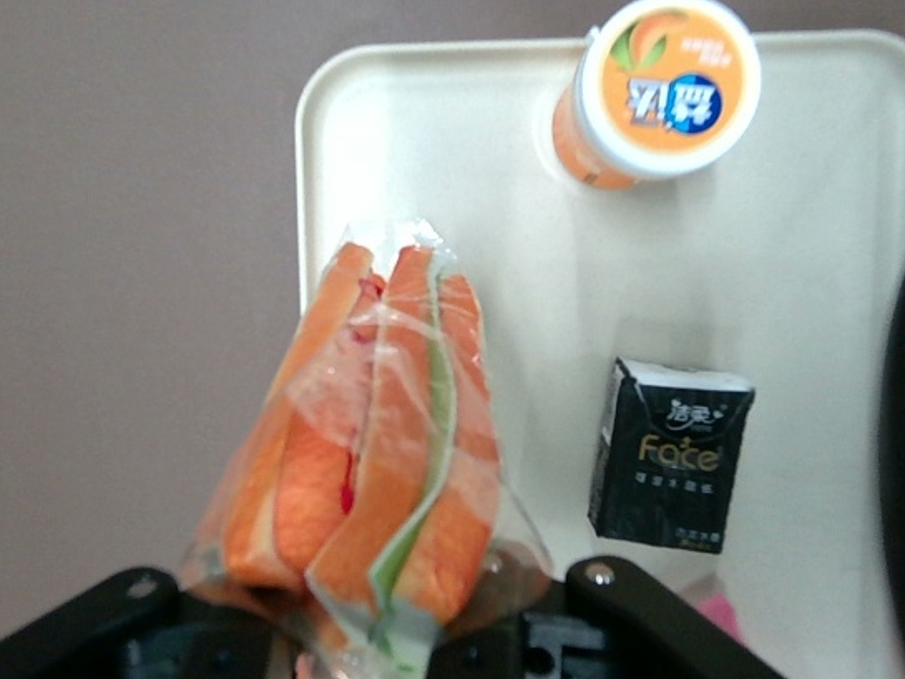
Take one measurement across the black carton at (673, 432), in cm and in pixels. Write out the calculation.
Actual size ≈ 7.2 cm
Endpoints: (653, 545), (685, 370)
Size in the image = √((685 - 653)² + (545 - 370)²) = 178 px
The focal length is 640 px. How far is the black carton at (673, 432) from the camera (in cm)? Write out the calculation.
Depth = focal length · actual size / size in the image = 640 · 7.2 / 178 = 25.9 cm
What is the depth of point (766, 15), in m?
0.268
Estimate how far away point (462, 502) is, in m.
0.111
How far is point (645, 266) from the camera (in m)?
0.278
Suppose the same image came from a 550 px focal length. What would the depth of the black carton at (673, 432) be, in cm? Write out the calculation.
Depth = focal length · actual size / size in the image = 550 · 7.2 / 178 = 22.2 cm
